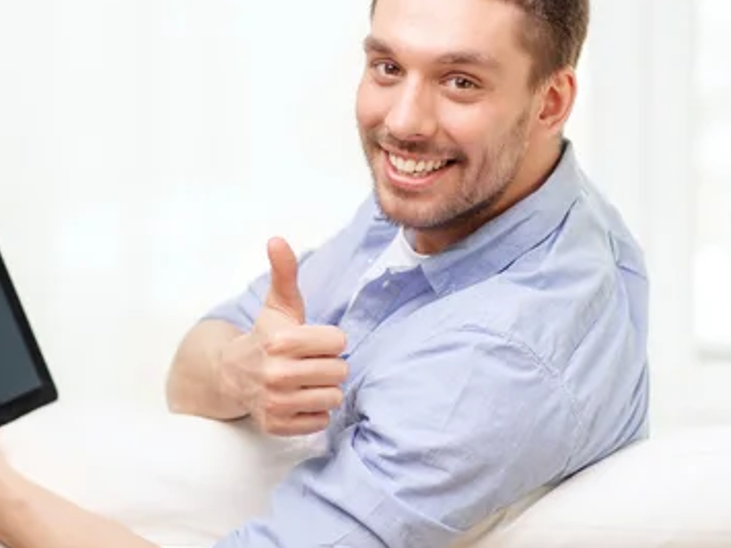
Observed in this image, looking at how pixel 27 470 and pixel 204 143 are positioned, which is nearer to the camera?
pixel 27 470

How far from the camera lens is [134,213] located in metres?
3.19

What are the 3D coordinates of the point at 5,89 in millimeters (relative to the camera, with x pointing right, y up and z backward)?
(-650, 333, -3204)

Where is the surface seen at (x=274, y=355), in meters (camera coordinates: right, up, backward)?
(-0.08, -0.07, -1.54)

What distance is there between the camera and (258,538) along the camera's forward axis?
1.48 m

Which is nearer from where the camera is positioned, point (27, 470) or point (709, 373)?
point (27, 470)

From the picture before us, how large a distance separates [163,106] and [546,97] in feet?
5.18

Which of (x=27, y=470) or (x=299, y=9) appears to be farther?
(x=299, y=9)

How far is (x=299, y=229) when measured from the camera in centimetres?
318

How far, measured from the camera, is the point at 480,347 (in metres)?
1.48

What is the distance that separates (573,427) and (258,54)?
1766mm

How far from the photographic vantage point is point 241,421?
162cm

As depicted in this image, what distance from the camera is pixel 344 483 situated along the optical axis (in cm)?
146

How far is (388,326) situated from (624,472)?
0.28 m

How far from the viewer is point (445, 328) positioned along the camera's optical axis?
151 cm

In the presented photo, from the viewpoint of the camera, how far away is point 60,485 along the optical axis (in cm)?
157

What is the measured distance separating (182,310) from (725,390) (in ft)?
3.24

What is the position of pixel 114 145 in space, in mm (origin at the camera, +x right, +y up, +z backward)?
(-449, 230, -3185)

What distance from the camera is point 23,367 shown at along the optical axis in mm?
1944

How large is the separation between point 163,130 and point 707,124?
0.96 m

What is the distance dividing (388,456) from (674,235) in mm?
1780
